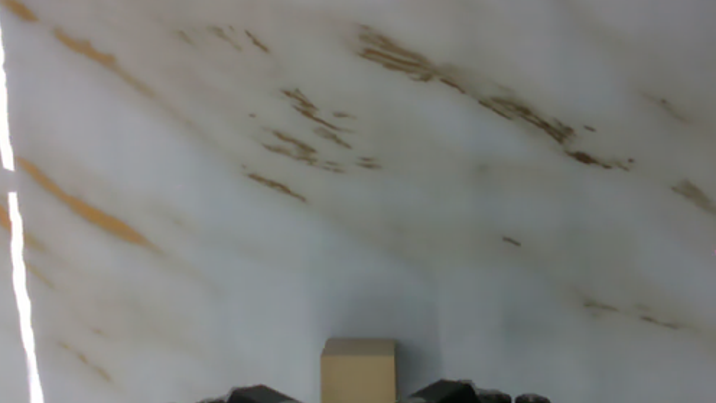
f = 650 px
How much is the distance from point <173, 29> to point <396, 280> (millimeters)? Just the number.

146

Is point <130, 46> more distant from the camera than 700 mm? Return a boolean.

false

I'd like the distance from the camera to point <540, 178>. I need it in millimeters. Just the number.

281

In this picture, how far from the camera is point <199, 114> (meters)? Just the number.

0.287

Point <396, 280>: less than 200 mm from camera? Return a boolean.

false

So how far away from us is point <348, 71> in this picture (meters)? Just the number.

0.283

